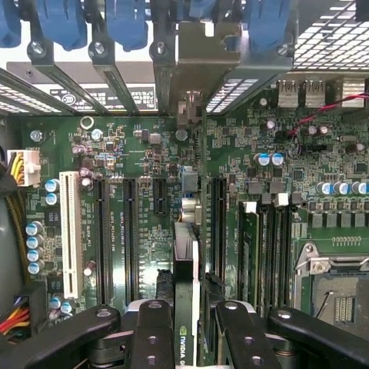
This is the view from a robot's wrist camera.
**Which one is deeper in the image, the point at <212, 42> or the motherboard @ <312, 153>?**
The motherboard @ <312, 153>.

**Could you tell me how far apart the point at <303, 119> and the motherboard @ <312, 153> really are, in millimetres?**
Roughly 25 mm.

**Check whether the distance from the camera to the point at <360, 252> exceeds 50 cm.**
No.

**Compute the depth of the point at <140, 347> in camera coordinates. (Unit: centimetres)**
Roughly 8.0 cm.

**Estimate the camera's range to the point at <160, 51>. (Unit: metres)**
Roughly 0.101 m.

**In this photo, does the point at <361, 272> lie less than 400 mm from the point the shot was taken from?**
Yes.

